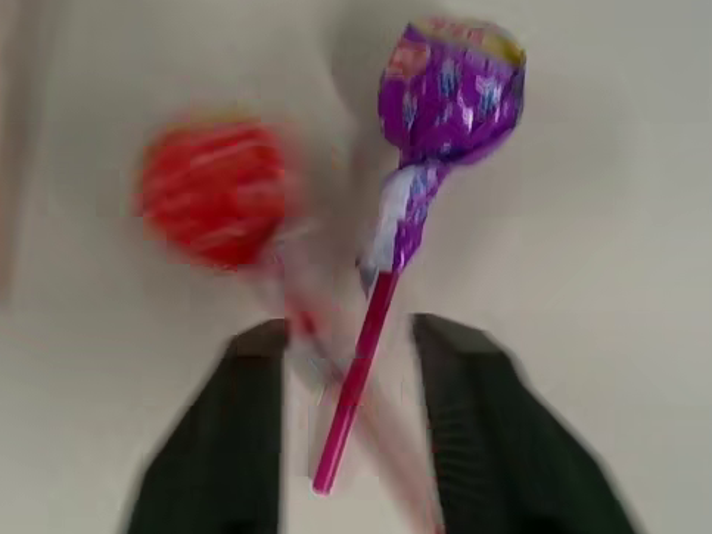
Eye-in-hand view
Depth estimate for the red lollipop at (218, 193), please.
=> 9.3 cm
Does the purple lollipop at (450, 87) sit beyond the 6.9 cm mark from the camera? Write 1 for yes and 0 for no.
=> 1
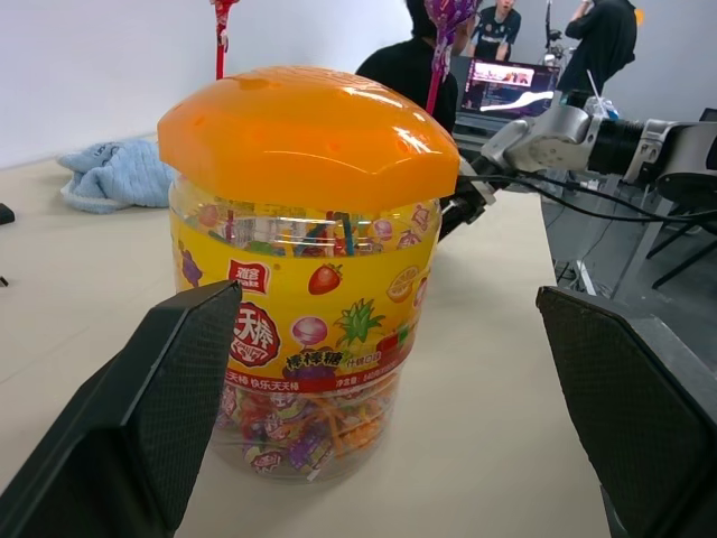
Depth estimate for the point at (18, 269), please.
=> 35.9 cm
Does the point at (317, 256) sit beyond the 7.2 cm mark from the camera? Write 1 for yes and 0 for no.
=> 1
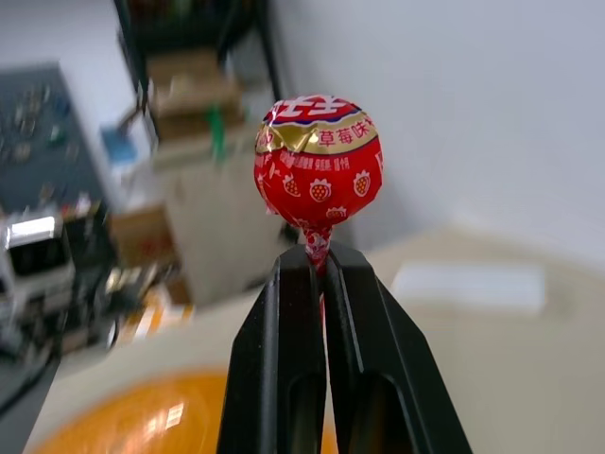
Depth estimate for the red lollipop at (319, 175), please.
=> 7.6 cm
Does the point at (317, 421) sit beyond the 4.1 cm mark from the camera? Write 1 for yes and 0 for no.
=> 1
